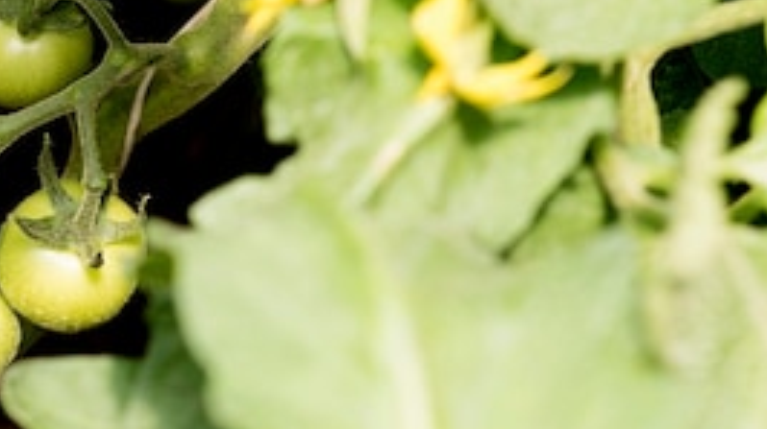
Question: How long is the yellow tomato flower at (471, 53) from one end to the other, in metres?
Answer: ~0.018 m

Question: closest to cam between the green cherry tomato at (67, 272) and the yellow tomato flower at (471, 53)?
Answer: the yellow tomato flower

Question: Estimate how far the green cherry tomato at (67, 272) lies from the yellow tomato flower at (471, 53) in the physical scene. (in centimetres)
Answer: ~10.4 cm

